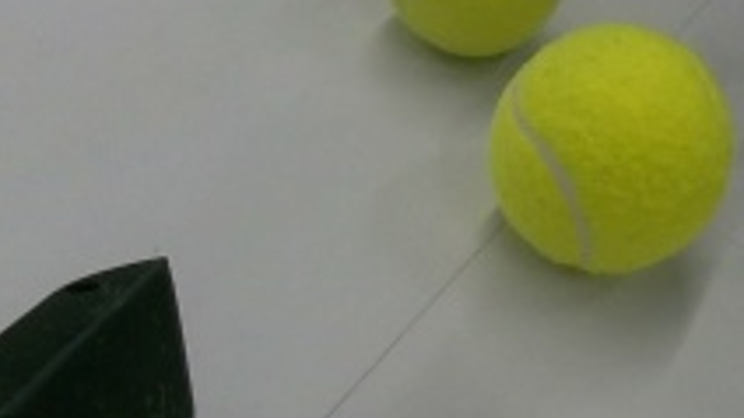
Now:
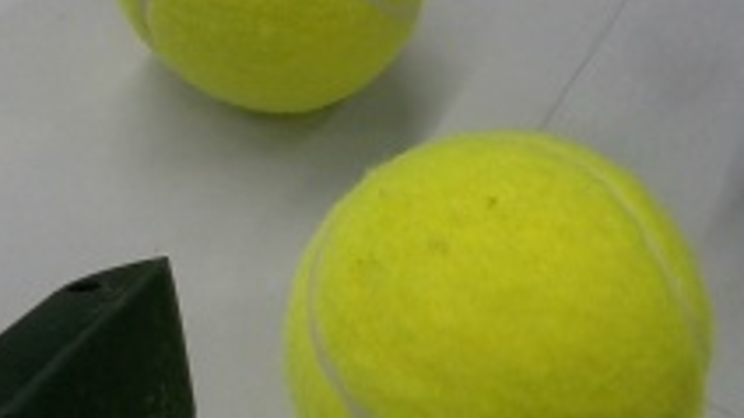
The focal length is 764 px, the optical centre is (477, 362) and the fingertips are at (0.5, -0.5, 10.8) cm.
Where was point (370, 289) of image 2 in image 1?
[554, 79]
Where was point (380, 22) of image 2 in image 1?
out of view
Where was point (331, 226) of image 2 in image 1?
[525, 66]
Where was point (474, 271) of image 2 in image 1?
[609, 68]
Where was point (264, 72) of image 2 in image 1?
[472, 19]
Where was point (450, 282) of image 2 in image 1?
[597, 73]
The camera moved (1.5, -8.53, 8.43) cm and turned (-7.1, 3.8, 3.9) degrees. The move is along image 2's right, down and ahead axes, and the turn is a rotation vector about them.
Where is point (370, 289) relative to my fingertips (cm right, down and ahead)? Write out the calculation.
Match in image 1: (554, 79)
Lens distortion: small
With the camera's turn undone = (554, 79) rotated by (7.1, -3.8, -3.9) degrees = (482, -36)
Shift in y = -36 - 289 = -325 px
Pixels from centre = -36 - 362 = -398 px
Depth = (focal length · move down - pixels from centre · move ahead) / shift = (764 · (-8.53) - (-398) · 8.43) / (-325) = (-6516.92 - (-3355.14)) / (-325) = -3161.78 / (-325) = 9.7 cm
Right of the camera = (x - centre x) · depth / focal length = (370 - 477) · 9.7 / 764 = -1.4 cm
Down from the camera = (y - centre y) · depth / focal length = (289 - 362) · 9.7 / 764 = -0.9 cm
From the fingertips = (right, down, depth) - fingertips = (-1.4, -0.9, 9.7) - (0.5, -0.5, 10.8) = (-1.9, -0.4, -1.1) cm
Would the fingertips close on that exact spot? yes
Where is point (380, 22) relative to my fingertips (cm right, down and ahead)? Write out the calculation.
Match in image 1: out of view, so can't triangulate
Estimated depth ≈ 15.2 cm
Right of the camera = (x - centre x) · depth / focal length = (380 - 477) · 15.2 / 764 = -1.9 cm
Down from the camera = (y - centre y) · depth / focal length = (22 - 362) · 15.2 / 764 = -6.8 cm
From the fingertips = (right, down, depth) - fingertips = (-1.9, -6.8, 15.2) - (0.5, -0.5, 10.8) = (-2.4, -6.3, 4.4) cm
Would the fingertips close on that exact spot? no
